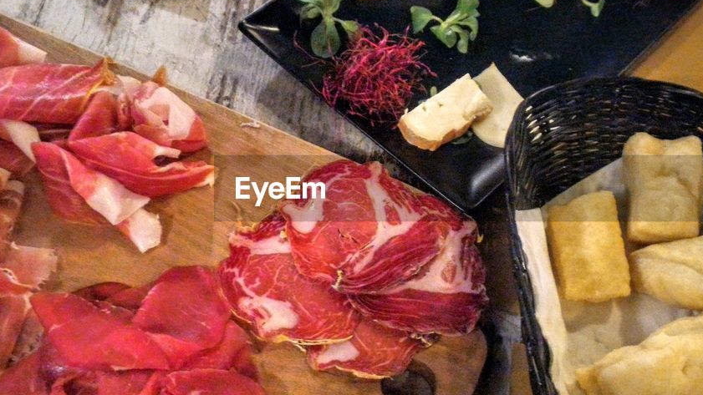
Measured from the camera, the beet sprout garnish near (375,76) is 0.604 m away.
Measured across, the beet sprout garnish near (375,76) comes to 0.069 m.
